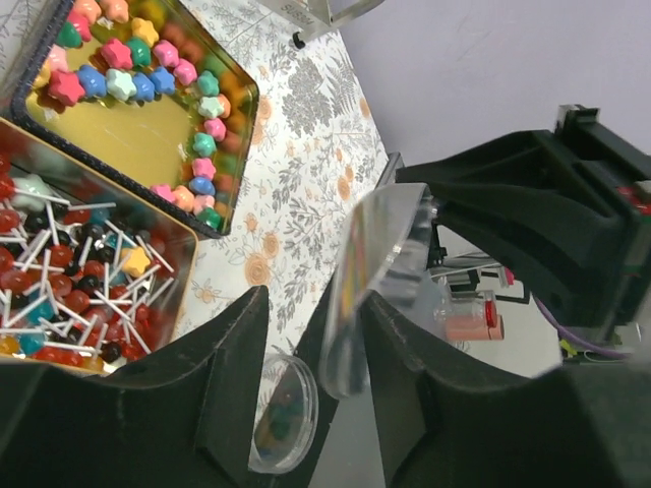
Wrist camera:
How deep is the gold tray located at x=143, y=139 relative to the fingertips, in the gripper's pointing direction?
A: 8.0 inches
B: 3.0 inches
C: 13.1 inches
D: 4.9 inches
-> A
The gold tray located at x=143, y=139 - right of the hand or not?
A: Yes
B: No
-> B
